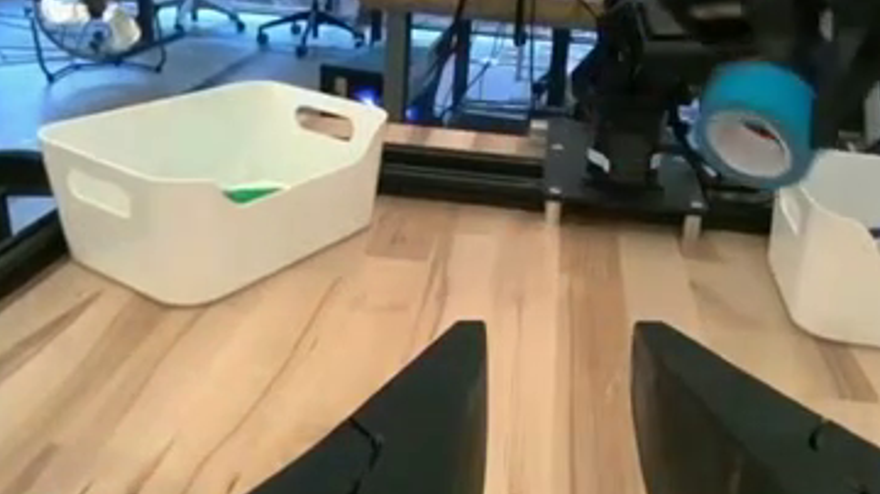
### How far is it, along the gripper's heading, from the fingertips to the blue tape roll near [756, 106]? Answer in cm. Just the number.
27.1

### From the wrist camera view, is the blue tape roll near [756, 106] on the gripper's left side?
no

